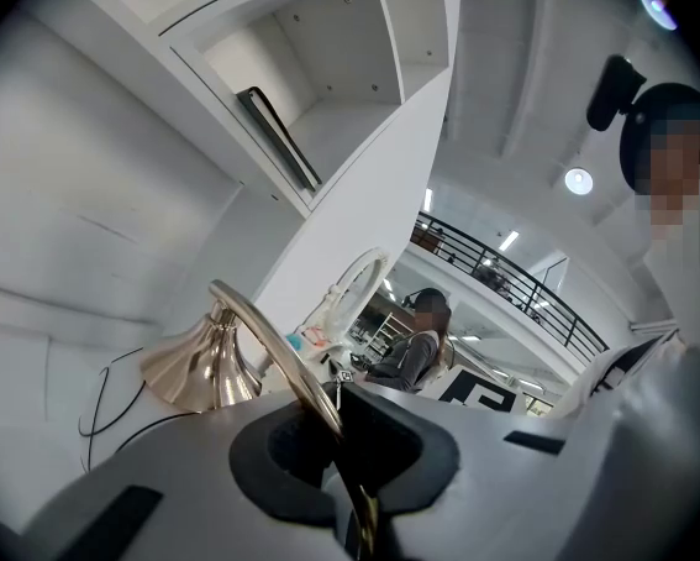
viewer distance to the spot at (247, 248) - 0.32 m.
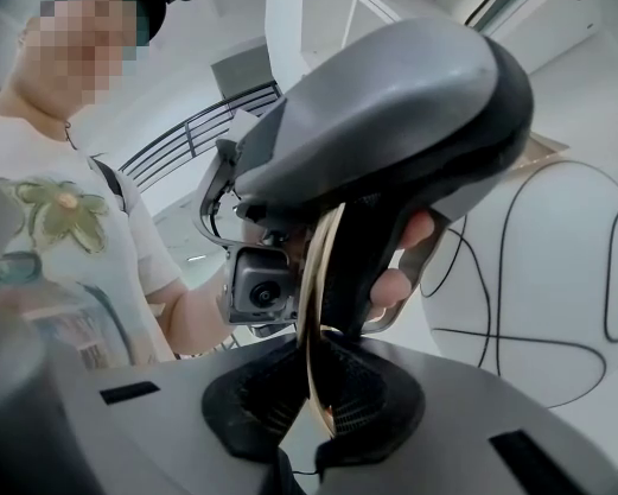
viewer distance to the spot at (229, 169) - 0.13 m.
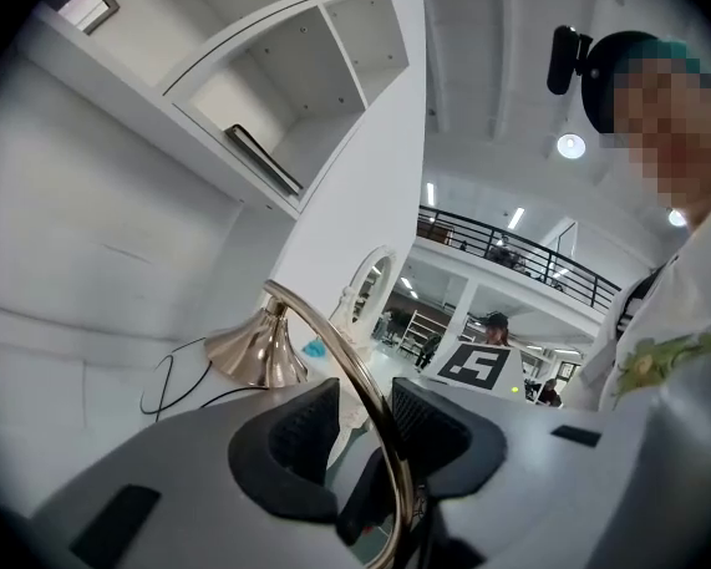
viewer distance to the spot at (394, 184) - 1.09 m.
